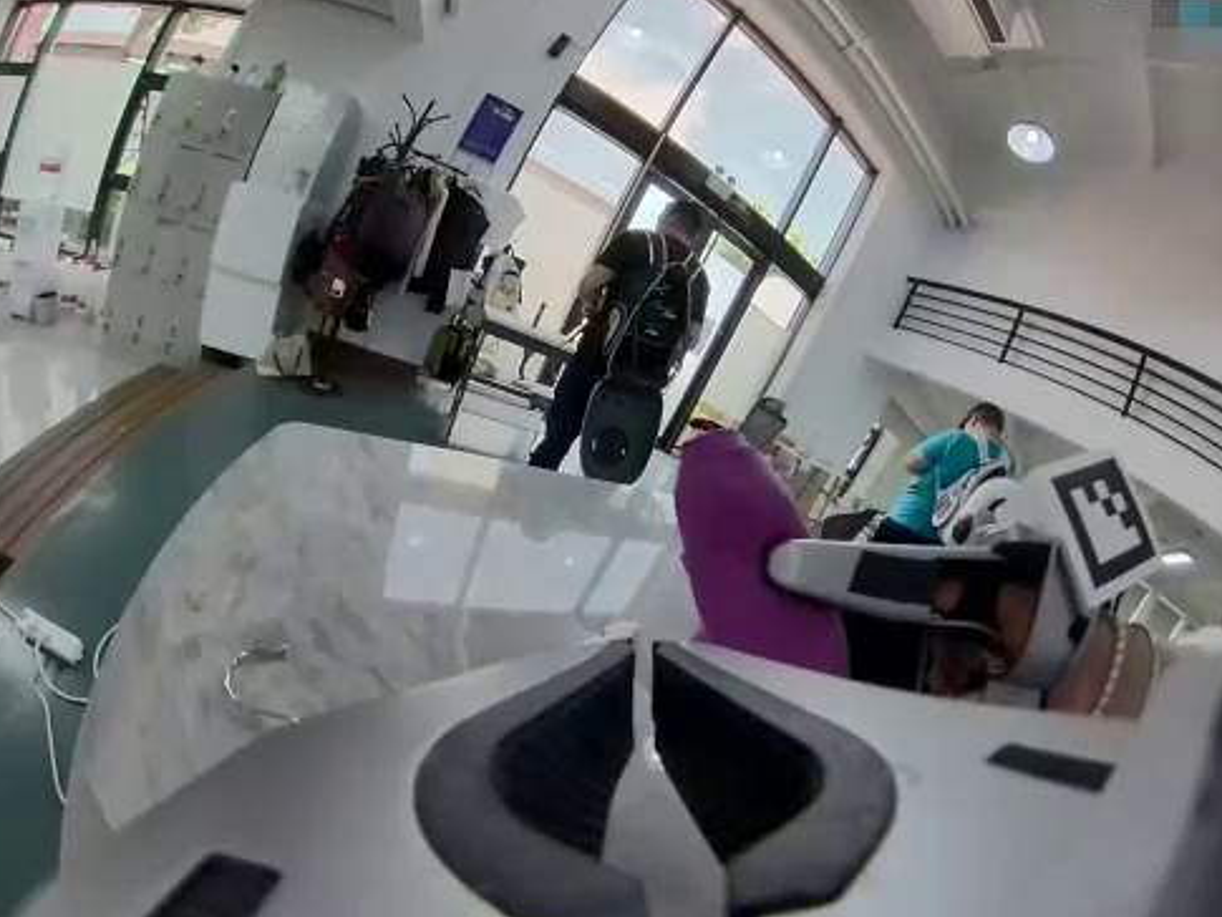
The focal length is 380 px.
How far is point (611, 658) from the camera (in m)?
0.099
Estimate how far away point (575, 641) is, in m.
0.316
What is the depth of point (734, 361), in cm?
424.0
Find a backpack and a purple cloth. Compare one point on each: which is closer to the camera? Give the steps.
Backpack: pixel (648, 318), depth ≈ 137.5 cm
Purple cloth: pixel (736, 512), depth ≈ 18.7 cm
Comparison: 18.7 < 137.5
Answer: purple cloth
